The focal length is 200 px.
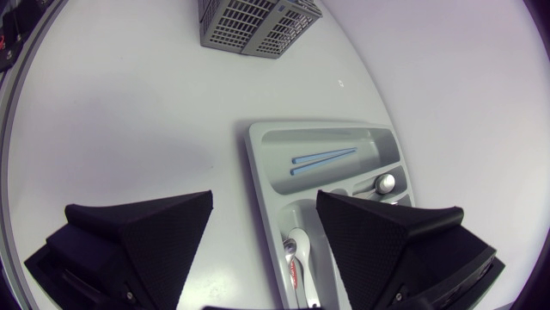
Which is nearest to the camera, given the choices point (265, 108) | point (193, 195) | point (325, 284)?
point (193, 195)

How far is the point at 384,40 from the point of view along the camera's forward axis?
1.755 ft

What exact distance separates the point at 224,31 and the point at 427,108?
0.609m

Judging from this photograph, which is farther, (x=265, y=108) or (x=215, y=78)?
(x=265, y=108)

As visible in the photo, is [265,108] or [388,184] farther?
[388,184]

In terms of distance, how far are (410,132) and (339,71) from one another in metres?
0.324

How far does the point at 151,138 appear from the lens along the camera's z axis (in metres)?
0.175

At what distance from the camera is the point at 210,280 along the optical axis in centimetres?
15.5

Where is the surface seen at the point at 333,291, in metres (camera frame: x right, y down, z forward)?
(0.082, 0.182, 0.183)

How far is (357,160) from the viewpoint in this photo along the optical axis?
1.150ft

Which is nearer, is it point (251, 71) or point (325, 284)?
point (325, 284)

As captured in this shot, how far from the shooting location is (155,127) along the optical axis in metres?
0.182

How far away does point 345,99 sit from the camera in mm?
415

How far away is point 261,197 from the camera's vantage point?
0.611 feet

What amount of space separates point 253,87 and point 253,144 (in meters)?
0.110

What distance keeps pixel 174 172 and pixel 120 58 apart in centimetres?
16.3

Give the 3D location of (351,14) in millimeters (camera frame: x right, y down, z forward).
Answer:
(344, -535, 615)

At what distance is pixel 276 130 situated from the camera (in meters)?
0.220

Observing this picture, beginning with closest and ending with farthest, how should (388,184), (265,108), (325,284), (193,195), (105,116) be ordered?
(193,195)
(105,116)
(325,284)
(265,108)
(388,184)

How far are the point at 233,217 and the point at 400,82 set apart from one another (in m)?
0.653

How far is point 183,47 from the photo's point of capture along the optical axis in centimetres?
23.2

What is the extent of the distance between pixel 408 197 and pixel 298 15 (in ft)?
1.357

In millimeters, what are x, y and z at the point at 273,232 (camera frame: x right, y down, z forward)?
(6, 84, 176)
